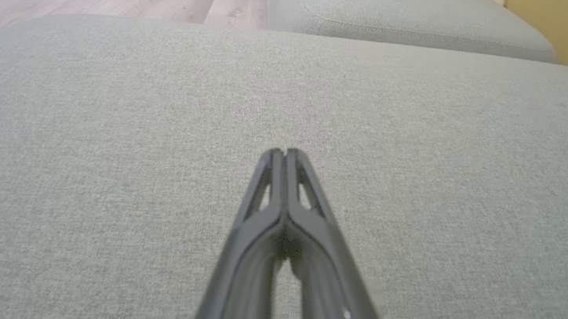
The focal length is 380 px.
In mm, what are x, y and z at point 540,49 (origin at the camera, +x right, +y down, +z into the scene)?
(515, -220, 742)

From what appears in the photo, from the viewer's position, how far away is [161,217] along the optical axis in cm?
22.1

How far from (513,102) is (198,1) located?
1.582 m

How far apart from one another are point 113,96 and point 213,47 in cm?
13.8

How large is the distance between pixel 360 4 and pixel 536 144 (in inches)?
19.31

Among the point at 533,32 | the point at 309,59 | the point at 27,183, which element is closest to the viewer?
the point at 27,183

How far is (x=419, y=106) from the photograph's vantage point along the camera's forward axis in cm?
34.5

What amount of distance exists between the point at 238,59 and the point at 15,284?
26.6 cm

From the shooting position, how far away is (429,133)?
0.312 meters

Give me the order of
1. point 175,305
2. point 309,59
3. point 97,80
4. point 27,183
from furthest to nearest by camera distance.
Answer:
point 309,59, point 97,80, point 27,183, point 175,305

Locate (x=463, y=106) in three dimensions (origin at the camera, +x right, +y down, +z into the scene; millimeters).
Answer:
(168, -50, 356)

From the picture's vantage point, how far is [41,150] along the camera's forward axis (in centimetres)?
24.8

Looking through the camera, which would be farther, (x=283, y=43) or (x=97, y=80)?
(x=283, y=43)

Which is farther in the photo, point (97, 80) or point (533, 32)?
point (533, 32)

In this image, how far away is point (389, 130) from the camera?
1.014 feet

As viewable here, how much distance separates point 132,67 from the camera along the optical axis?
1.132 ft

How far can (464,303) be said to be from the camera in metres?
0.211

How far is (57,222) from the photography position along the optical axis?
0.690 feet

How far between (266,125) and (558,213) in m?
0.216

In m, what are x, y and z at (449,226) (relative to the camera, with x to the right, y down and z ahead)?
(0.104, 0.042, 0.245)

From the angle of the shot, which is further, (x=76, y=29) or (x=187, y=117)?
(x=76, y=29)

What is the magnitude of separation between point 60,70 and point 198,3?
1478 millimetres

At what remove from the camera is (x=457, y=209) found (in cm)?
25.5
